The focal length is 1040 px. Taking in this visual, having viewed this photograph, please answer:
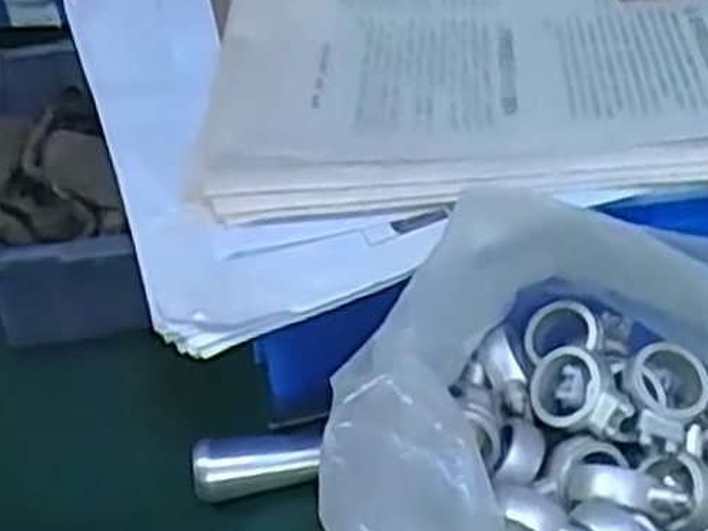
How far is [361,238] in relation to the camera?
0.332m

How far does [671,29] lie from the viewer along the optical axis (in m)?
0.381

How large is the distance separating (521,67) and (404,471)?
0.565 feet

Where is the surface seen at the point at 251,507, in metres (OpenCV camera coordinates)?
(-0.036, 0.085, 0.374)

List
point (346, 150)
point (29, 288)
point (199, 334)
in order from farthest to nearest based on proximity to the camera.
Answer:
point (29, 288) → point (346, 150) → point (199, 334)

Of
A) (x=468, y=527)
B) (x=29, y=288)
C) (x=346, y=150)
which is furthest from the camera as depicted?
(x=29, y=288)

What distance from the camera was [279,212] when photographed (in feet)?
1.129

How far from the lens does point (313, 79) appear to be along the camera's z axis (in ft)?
1.287

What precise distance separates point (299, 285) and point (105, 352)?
144 millimetres

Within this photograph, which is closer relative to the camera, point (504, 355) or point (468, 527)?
point (468, 527)

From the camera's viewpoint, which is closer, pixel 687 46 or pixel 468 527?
pixel 468 527

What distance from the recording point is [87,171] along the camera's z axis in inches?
16.89

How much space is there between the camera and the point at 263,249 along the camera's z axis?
13.26 inches

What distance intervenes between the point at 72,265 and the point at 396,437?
18.8 centimetres

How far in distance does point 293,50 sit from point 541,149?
0.373ft

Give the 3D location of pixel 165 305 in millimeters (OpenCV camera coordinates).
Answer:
(-56, 12, 319)

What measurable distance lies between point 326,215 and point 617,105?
105mm

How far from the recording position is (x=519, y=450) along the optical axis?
0.308 metres

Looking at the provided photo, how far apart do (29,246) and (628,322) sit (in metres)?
0.224

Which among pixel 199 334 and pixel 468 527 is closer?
pixel 468 527

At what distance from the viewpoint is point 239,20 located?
1.370 ft

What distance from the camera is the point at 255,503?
37.5cm

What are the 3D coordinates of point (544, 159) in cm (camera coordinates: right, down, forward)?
(6.2, -3.5, 33.6)
